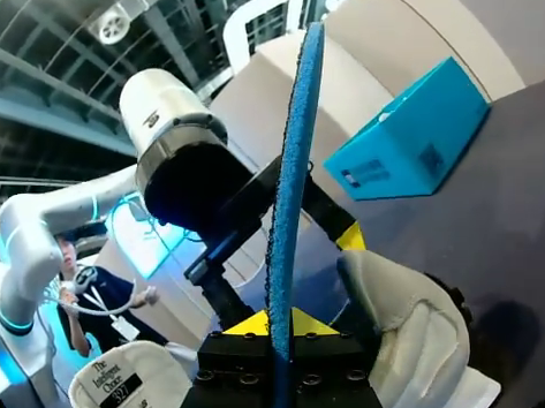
The estimated depth of the spot at pixel [133, 399] from the camera is 9.5 cm.
The real-world distance between the spot at pixel [366, 295] and the spot at pixel [133, 399] is approximately 15.2 cm.
The distance between the lens and the spot at pixel [112, 78] is 376.5 cm.
Comparing the spot at pixel [487, 266] and the spot at pixel [410, 37], the smaller distance from the camera belongs to the spot at pixel [487, 266].
From the spot at pixel [445, 255] to the spot at pixel [293, 156] it is 22.5 cm.
Out of the spot at pixel [445, 255] and the spot at pixel [366, 295], the one further from the camera is the spot at pixel [445, 255].
